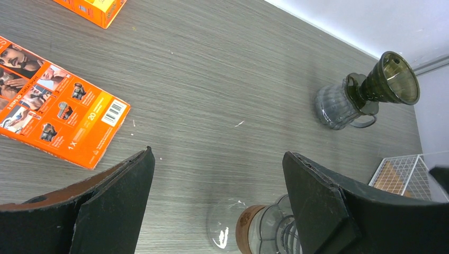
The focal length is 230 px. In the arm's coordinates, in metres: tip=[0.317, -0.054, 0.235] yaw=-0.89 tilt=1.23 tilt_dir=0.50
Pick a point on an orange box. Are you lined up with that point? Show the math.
Orange box: pixel (63, 116)
Going straight down, the gripper lands at: (154, 181)
Error right in the picture ≈ -0.124 m
Error up in the picture ≈ 0.074 m
Picture right, in the arm's axes = (cos(yaw), sin(yaw)) = (cos(-0.89), sin(-0.89)) = (0.629, -0.777)
Picture up, in the arm's axes = (-sin(yaw), cos(yaw)) = (0.777, 0.629)
Move = error right × picture right + error up × picture up = -0.124 × (0.629, -0.777) + 0.074 × (0.777, 0.629) = (-0.020, 0.143) m
Target = tip + move = (0.317, -0.054) + (-0.020, 0.143) = (0.297, 0.089) m
Distance to move = √((-0.020)² + 0.143²) = 0.144 m
Lined up (within 0.02 m)? 0.144 ≥ 0.02, so no
